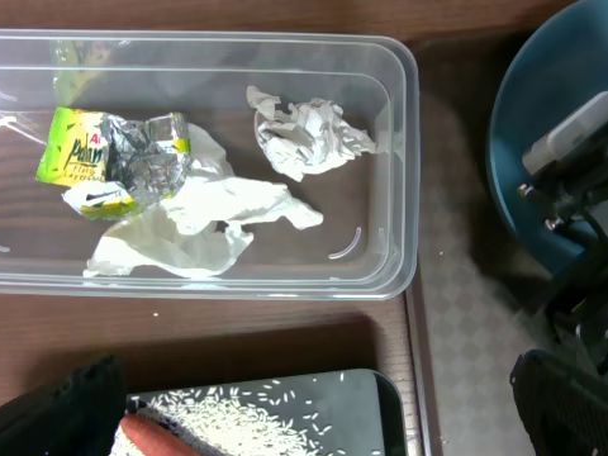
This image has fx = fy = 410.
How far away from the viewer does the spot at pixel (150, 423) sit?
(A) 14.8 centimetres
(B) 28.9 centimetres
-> (B)
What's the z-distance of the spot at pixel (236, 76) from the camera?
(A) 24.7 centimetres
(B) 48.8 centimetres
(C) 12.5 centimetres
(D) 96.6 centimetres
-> (A)
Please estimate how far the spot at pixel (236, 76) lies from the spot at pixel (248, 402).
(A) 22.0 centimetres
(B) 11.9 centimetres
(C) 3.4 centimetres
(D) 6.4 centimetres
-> (A)
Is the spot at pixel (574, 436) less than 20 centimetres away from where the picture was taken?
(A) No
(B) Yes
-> (B)
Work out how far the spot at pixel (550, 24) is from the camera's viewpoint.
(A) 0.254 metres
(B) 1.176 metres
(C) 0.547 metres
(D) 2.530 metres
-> (A)
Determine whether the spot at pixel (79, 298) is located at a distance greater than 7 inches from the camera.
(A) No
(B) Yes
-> (B)
